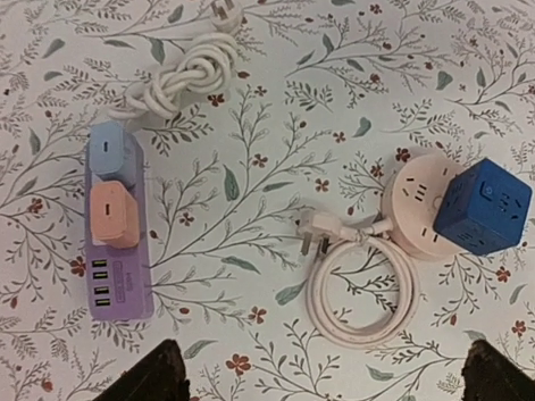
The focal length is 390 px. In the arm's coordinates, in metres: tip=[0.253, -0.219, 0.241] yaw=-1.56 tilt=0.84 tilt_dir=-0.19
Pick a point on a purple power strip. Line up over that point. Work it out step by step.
Purple power strip: pixel (118, 272)
Spot straight below the gripper: (263, 330)
Offset right in the image ~ -0.121 m
Offset up in the image ~ 0.037 m
Image right, in the arm's axes = (cos(yaw), sin(yaw)) = (cos(-1.56), sin(-1.56)) = (0.011, -1.000)
Image up, in the arm's axes = (-sin(yaw), cos(yaw)) = (1.000, 0.011)
Move = offset right * image right + offset up * image up = -0.121 * (0.011, -1.000) + 0.037 * (1.000, 0.011) = (0.036, 0.121) m
Goal = tip + move = (0.253, -0.219) + (0.036, 0.121) = (0.289, -0.098) m
Length of the move = sqrt(0.036**2 + 0.121**2) = 0.126 m
Lined up to begin with (within 0.02 m)? 0.126 >= 0.02, so no
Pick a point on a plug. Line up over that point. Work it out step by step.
Plug: pixel (227, 18)
Spot straight below the gripper: (263, 330)
Offset right in the image ~ -0.059 m
Offset up in the image ~ 0.285 m
Image right, in the arm's axes = (cos(yaw), sin(yaw)) = (cos(-1.56), sin(-1.56)) = (0.011, -1.000)
Image up, in the arm's axes = (-sin(yaw), cos(yaw)) = (1.000, 0.011)
Move = offset right * image right + offset up * image up = -0.059 * (0.011, -1.000) + 0.285 * (1.000, 0.011) = (0.284, 0.062) m
Goal = tip + move = (0.253, -0.219) + (0.284, 0.062) = (0.537, -0.157) m
Length of the move = sqrt(0.284**2 + 0.062**2) = 0.291 m
Lined up to begin with (within 0.02 m)? 0.291 >= 0.02, so no
